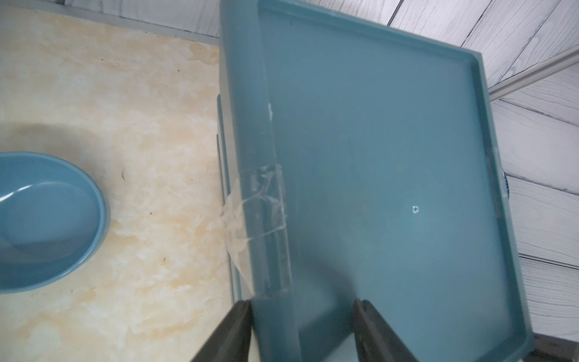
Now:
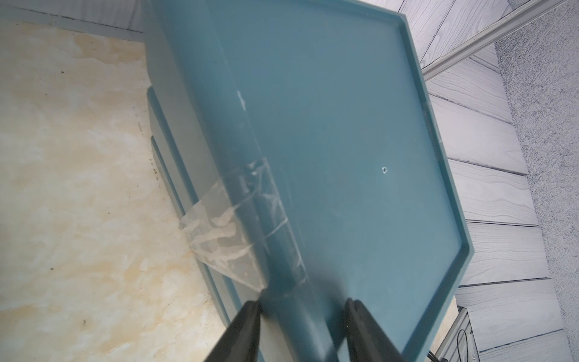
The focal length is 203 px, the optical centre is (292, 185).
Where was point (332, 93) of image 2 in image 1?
[393, 79]
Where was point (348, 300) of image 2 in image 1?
moved
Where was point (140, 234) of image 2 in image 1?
[210, 200]
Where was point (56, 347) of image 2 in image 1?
[145, 271]
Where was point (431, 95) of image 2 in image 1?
[520, 107]
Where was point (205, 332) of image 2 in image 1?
hidden
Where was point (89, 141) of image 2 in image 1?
[187, 122]
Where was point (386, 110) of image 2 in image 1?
[449, 102]
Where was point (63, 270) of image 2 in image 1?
[157, 215]
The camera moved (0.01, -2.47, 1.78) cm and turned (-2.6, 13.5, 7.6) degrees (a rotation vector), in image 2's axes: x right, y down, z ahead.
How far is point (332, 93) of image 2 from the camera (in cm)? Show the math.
In image 1: (393, 79)
Lens distortion: small, but non-square pixels can throw off triangulation
Depth by eye ≈ 11.6 cm
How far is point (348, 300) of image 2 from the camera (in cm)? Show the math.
In image 1: it moved, so can't triangulate
Depth by eye ≈ 8.9 cm
